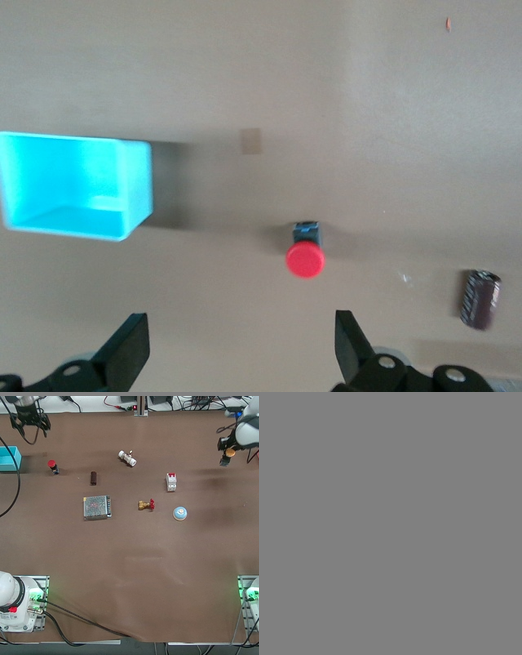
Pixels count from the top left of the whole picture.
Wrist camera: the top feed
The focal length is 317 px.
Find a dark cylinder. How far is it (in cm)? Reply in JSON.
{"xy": [480, 299], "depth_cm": 35.3}
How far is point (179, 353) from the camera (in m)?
0.454
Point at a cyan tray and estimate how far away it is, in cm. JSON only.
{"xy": [78, 186], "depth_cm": 41.2}
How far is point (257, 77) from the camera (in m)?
0.347
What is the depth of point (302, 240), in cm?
32.0
